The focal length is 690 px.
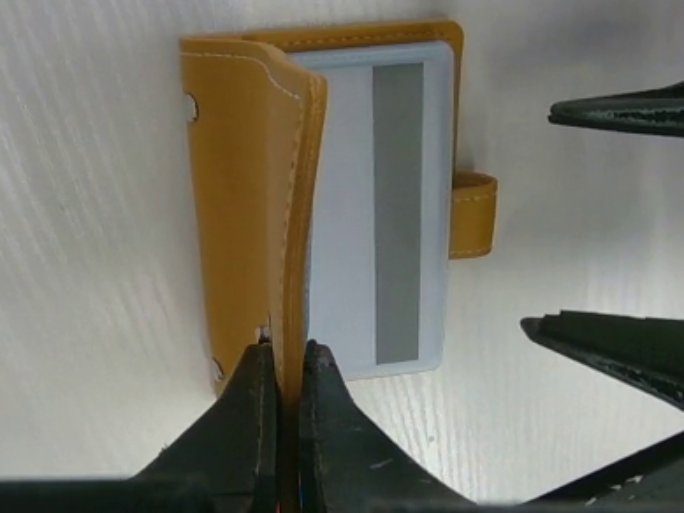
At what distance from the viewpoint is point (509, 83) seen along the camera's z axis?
20.1 cm

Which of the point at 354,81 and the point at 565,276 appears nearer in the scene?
the point at 354,81

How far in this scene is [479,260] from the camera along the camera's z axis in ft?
0.723

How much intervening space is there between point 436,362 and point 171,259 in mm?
84

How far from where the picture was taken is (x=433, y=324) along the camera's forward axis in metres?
0.200

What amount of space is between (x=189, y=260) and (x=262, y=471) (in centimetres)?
11.0

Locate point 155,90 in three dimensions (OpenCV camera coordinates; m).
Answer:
(-0.045, -0.040, 0.163)

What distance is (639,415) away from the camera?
0.920ft

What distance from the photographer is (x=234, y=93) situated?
0.139m

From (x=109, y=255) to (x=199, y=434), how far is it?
0.307 feet

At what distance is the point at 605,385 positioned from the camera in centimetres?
26.6

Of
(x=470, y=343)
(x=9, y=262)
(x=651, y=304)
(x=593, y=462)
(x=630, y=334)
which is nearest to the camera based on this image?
(x=9, y=262)

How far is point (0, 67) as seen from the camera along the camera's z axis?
5.83 inches

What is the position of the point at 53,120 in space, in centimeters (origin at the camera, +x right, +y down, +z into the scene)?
(-6.7, -3.2, 15.6)

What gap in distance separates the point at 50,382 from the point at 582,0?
0.182 metres

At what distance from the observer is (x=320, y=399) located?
10.8 centimetres

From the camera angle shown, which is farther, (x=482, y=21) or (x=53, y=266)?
(x=482, y=21)

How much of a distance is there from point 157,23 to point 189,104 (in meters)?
0.020

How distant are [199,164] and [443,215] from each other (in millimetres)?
66

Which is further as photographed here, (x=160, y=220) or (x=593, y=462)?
(x=593, y=462)

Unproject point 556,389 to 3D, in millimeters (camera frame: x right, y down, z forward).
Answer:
(78, 49, 256)

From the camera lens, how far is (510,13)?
19.3 cm

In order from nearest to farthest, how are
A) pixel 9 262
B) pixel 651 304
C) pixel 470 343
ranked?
pixel 9 262
pixel 470 343
pixel 651 304
